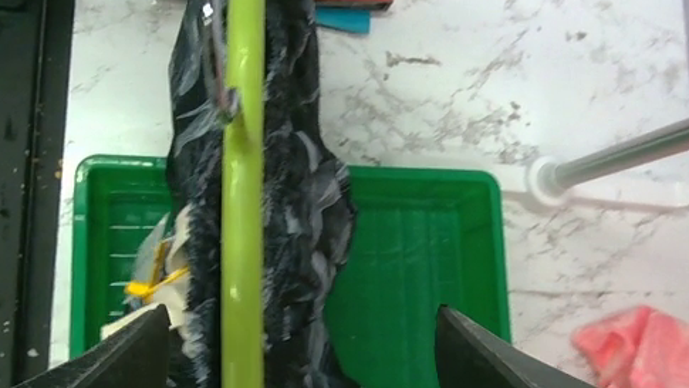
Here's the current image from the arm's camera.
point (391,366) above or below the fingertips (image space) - below
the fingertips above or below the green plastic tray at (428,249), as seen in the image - below
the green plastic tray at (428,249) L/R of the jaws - right
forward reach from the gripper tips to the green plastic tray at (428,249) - 11.0 in
